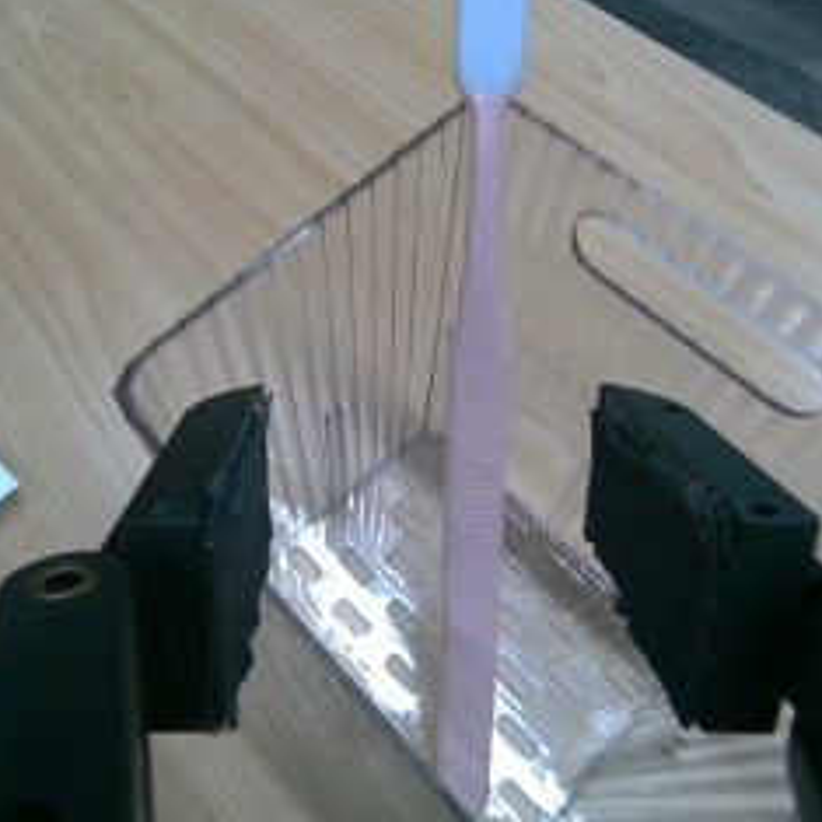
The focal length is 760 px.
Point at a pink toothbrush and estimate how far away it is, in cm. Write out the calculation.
Position in the image: (473, 456)
Edges: (449, 397), (508, 398)
Span in pixels = √((508 − 449)² + (398 − 397)²) = 59 px
Physical span ≈ 1.1 cm
Distance = focal length × physical span ÷ span in pixels = 760 × 1.1 ÷ 59 = 14.2 cm
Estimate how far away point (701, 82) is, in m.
0.322
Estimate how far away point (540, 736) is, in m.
0.192
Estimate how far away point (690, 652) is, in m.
0.078
